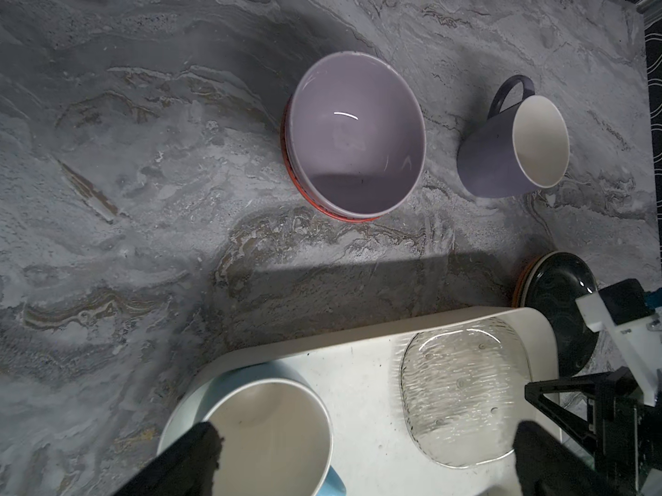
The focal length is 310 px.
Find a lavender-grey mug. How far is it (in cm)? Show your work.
Pixel: (513, 156)
Edge pixels: (484, 124), (562, 177)
Size in pixels = sqrt((562 - 484)^2 + (177 - 124)^2) = 94 px
True size ≈ 9.8 cm
Depth = focal length * true size / size in pixels = 310 * 9.8 / 94 = 32.3 cm
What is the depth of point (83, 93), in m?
0.234
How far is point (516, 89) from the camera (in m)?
0.429
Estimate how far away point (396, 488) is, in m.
0.334
